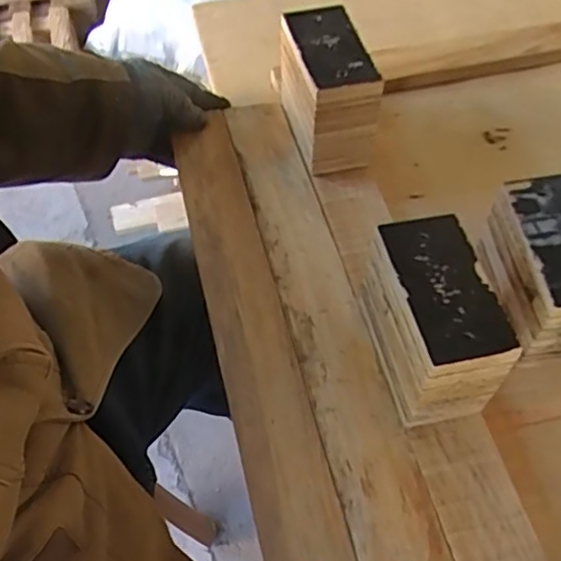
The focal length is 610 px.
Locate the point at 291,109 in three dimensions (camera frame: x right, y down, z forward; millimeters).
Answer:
(11, -161, 611)

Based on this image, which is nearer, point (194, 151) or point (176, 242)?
point (194, 151)

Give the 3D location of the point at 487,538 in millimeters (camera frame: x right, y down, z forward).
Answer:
(137, 170, 381)

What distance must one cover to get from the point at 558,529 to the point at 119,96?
0.489m

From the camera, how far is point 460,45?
704 mm

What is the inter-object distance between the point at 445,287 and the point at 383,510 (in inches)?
6.03

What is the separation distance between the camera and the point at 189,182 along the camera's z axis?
582mm

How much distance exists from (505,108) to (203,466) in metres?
0.743

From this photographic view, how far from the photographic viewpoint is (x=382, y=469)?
0.407 metres

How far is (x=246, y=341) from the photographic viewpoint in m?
0.478

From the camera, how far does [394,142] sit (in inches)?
24.34

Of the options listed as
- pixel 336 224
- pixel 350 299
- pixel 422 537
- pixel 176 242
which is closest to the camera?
pixel 422 537

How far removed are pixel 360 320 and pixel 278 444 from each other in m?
0.124

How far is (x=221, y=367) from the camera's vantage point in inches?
18.64

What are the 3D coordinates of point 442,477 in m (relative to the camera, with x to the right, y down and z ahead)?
(0.112, 0.136, 0.405)

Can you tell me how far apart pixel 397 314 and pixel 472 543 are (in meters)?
0.159

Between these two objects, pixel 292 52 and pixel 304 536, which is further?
pixel 292 52

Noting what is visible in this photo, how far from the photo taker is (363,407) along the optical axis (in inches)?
17.26

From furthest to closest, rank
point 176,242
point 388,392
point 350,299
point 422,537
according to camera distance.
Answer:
1. point 176,242
2. point 350,299
3. point 388,392
4. point 422,537

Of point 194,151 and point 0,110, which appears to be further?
point 194,151

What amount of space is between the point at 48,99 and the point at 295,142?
226mm

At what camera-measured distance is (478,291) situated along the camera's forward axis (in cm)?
39.0

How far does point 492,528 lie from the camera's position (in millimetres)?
386
